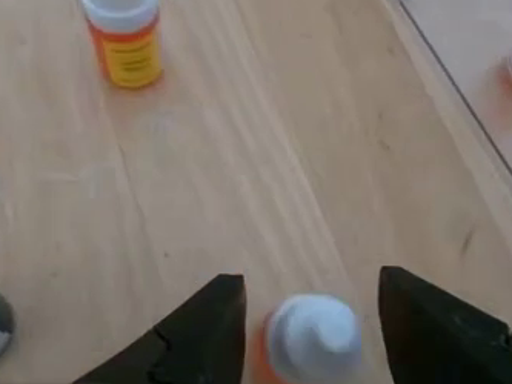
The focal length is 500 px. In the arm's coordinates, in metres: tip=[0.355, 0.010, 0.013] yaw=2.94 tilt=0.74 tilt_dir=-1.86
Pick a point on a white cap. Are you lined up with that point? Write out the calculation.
White cap: at (308, 340)
Where the gripper would land if it went straight down: (300, 299)
Offset right in the picture ≈ -0.005 m
Offset up in the picture ≈ -0.014 m
Picture right, in the arm's axes = (cos(yaw), sin(yaw)) = (cos(2.94), sin(2.94)) = (-0.980, 0.200)
Picture up, in the arm's axes = (-sin(yaw), cos(yaw)) = (-0.200, -0.980)
Move = offset right × picture right + offset up × picture up = -0.005 × (-0.980, 0.200) + (-0.014) × (-0.200, -0.980) = (0.008, 0.013) m
New position = tip + move = (0.355, 0.010) + (0.008, 0.013) = (0.363, 0.023) m
Length of the move = √(0.008² + 0.013²) = 0.015 m
Lined up (within 0.02 m)? 0.015 < 0.02, so yes
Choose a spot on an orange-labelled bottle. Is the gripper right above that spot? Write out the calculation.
Orange-labelled bottle: at (117, 14)
Where the gripper would land if it went straight down: (300, 299)
Offset right in the picture ≈ -0.046 m
Offset up in the picture ≈ 0.058 m
Picture right, in the arm's axes = (cos(yaw), sin(yaw)) = (cos(2.94), sin(2.94)) = (-0.980, 0.200)
Picture up, in the arm's axes = (-sin(yaw), cos(yaw)) = (-0.200, -0.980)
Move = offset right × picture right + offset up × picture up = -0.046 × (-0.980, 0.200) + 0.058 × (-0.200, -0.980) = (0.033, -0.066) m
New position = tip + move = (0.355, 0.010) + (0.033, -0.066) = (0.388, -0.056) m
Length of the move = √(0.033² + (-0.066)²) = 0.074 m
Lined up (within 0.02 m)? 0.074 ≥ 0.02, so no
